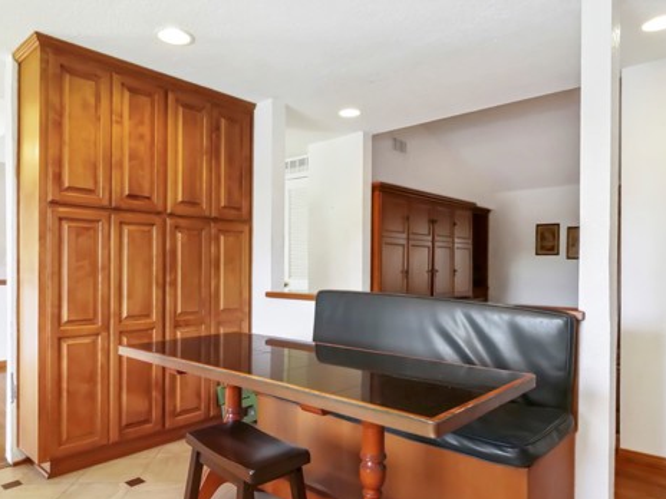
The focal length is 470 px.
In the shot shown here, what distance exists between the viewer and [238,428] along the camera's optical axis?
1787 millimetres

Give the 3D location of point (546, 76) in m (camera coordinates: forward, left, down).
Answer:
(3.13, -1.39, -1.11)

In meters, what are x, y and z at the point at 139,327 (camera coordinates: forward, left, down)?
(2.93, 1.22, 0.50)

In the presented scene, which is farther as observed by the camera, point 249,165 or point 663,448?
point 249,165

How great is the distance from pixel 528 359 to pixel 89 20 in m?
2.68

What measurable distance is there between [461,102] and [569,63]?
842 millimetres

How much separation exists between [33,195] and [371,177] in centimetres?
285

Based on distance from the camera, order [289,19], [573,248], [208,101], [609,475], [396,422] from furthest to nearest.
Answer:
1. [573,248]
2. [208,101]
3. [289,19]
4. [609,475]
5. [396,422]

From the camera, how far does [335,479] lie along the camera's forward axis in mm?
2249

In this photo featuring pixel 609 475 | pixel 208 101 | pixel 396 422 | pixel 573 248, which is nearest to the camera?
pixel 396 422

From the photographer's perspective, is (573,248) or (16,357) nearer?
(16,357)

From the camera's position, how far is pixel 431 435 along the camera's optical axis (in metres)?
1.04

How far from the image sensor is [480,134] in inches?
215

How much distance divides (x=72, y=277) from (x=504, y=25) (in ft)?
8.85

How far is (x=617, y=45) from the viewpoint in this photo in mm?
2212

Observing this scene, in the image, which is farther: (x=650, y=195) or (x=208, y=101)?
(x=208, y=101)

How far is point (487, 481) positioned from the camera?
1.69 metres

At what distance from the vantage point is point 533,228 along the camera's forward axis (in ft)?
20.4

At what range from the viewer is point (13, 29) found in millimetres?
2536

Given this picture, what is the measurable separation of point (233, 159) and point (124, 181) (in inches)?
34.5

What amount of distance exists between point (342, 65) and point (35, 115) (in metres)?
1.77

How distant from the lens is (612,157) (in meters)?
2.09

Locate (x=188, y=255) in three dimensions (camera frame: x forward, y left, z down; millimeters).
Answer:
(3242, 995, 53)
